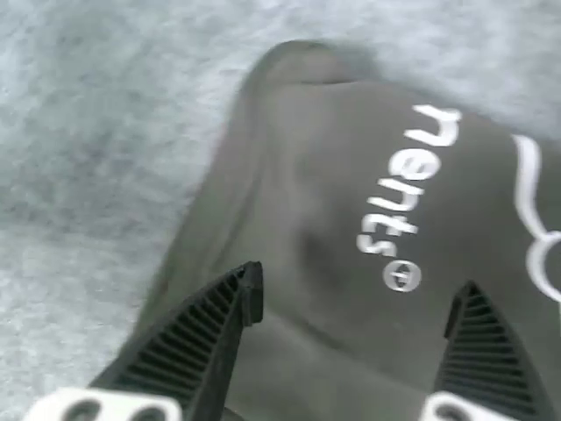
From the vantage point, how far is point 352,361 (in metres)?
0.160

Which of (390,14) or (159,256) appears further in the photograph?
(159,256)

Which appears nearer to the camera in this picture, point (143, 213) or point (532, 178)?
point (532, 178)

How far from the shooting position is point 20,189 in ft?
0.556

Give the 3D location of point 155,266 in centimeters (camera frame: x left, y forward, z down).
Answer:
(5.6, 16.6, 2.3)

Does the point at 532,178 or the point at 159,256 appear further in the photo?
the point at 159,256

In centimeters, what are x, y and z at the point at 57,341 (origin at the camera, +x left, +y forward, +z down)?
(10.2, 17.5, 5.8)

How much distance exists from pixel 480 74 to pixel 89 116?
0.498 ft

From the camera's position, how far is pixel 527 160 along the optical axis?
0.142 meters

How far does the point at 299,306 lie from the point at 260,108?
0.080 meters

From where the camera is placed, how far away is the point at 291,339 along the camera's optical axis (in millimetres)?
162

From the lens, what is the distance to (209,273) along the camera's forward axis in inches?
6.44

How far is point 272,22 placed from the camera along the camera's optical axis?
0.149 meters

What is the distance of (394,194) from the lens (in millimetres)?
149

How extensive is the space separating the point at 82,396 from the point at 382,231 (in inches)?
4.38

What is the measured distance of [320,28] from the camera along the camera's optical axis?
14.7 centimetres

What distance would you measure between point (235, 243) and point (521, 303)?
4.38 inches

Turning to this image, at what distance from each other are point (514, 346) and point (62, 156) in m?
0.172

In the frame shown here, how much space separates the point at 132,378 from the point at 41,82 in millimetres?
139

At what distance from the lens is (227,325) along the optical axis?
0.102m

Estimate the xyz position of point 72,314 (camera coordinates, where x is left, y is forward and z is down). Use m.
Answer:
(0.094, 0.173, 0.045)
